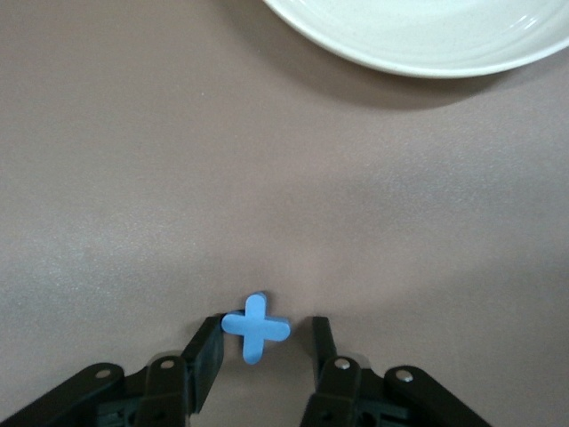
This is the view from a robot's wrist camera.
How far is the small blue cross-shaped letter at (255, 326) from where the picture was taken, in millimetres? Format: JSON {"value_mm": 147}
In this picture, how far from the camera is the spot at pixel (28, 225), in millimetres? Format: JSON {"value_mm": 157}
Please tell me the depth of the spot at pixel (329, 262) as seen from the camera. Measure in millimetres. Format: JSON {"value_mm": 158}
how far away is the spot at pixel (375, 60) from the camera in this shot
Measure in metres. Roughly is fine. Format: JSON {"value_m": 0.14}
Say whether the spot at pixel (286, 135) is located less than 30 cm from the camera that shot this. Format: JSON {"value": true}
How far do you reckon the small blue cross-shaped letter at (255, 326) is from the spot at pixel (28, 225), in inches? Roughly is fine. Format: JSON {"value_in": 4}
